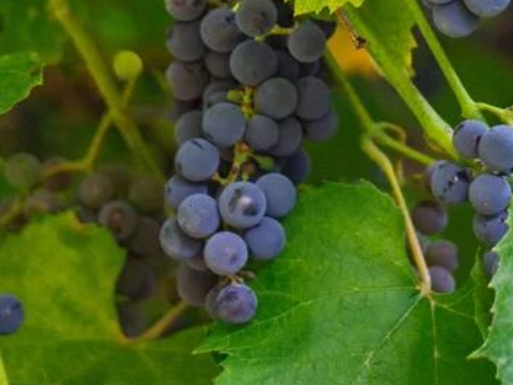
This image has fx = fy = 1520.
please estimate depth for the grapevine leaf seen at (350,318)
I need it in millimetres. 500 millimetres from the camera.
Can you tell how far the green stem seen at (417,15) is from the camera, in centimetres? Roughly 50.0 centimetres from the viewpoint.
